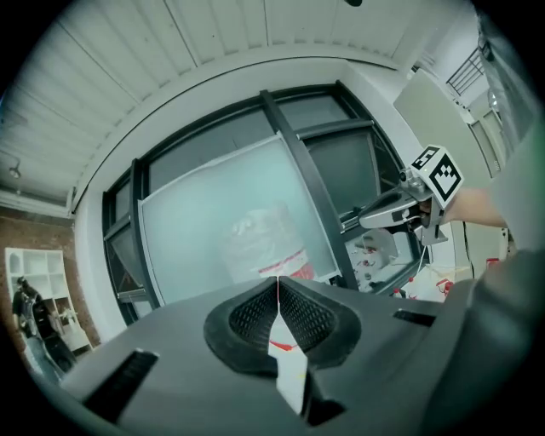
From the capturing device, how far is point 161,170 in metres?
1.173

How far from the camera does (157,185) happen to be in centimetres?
115.6

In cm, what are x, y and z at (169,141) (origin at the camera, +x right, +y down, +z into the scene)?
(-116.6, -82.5, 108.9)

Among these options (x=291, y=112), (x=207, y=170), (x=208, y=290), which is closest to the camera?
(x=208, y=290)

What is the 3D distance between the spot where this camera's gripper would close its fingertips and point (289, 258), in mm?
228

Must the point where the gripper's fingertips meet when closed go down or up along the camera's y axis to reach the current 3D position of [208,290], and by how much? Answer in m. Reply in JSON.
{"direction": "down", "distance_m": 0.568}

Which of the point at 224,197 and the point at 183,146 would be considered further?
the point at 183,146

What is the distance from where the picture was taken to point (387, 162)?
94.8 centimetres

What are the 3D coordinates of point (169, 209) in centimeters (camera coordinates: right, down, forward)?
(-97.5, -5.1, 101.3)

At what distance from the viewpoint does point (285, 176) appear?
1001 mm

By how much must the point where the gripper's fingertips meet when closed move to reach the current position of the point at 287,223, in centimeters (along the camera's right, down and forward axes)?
(3.2, -3.0, 25.3)

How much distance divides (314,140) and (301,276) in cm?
109.0

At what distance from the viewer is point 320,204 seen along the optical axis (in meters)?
0.854

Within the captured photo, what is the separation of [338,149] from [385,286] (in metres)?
1.318

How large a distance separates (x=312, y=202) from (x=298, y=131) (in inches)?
23.37

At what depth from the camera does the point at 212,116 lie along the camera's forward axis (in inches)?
42.45

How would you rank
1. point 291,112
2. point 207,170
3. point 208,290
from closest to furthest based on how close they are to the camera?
point 208,290 < point 207,170 < point 291,112

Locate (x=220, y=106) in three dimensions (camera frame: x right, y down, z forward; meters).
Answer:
(-0.537, -1.125, 1.032)

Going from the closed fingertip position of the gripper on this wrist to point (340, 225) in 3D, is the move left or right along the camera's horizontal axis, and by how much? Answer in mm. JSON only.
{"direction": "right", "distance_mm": 455}

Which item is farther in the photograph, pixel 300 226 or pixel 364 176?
pixel 364 176

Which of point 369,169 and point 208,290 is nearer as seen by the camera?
point 208,290

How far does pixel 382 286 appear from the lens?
0.859m

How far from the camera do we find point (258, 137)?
3.796 feet

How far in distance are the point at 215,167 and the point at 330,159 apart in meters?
1.033

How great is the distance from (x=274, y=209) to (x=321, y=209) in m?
0.601

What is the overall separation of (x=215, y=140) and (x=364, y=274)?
2174 mm

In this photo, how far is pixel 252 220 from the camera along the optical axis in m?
0.319
